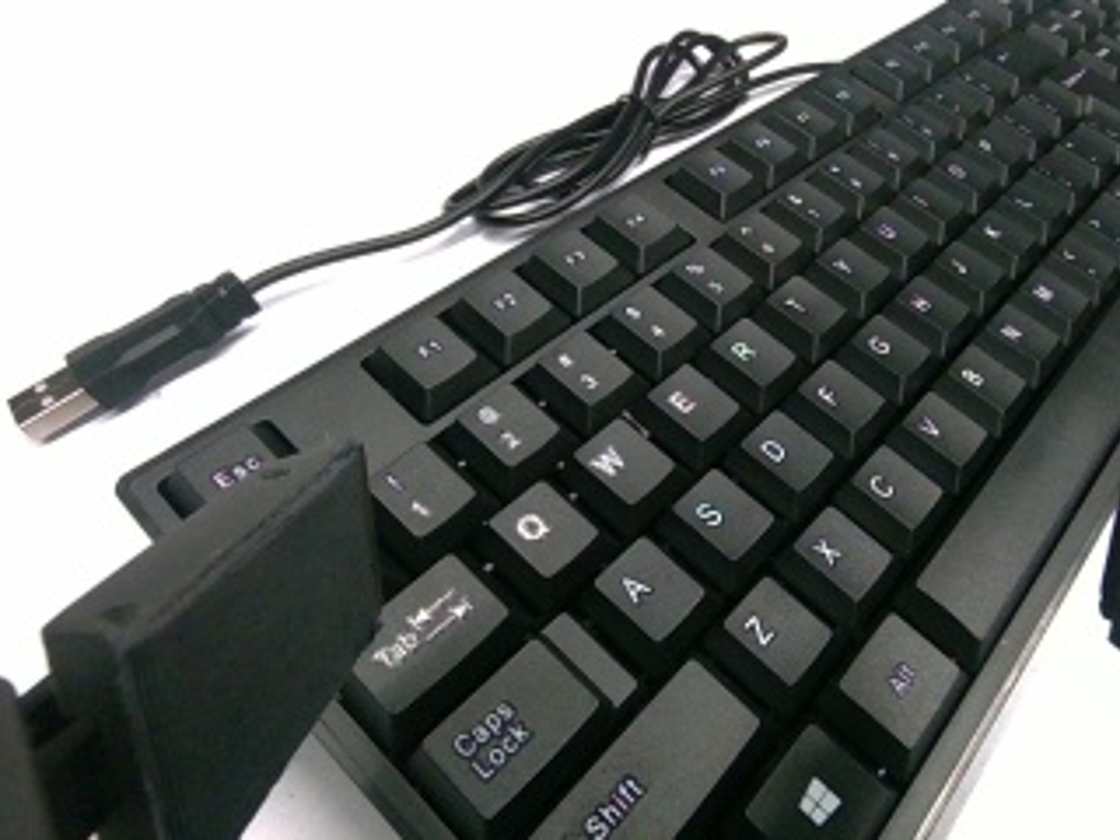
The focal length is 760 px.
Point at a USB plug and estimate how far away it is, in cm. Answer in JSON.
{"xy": [117, 365], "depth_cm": 14.4}
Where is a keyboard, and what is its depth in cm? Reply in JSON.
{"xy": [750, 425], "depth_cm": 14.7}
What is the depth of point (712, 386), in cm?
14.7
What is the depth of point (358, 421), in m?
0.133
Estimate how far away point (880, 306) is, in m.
0.175
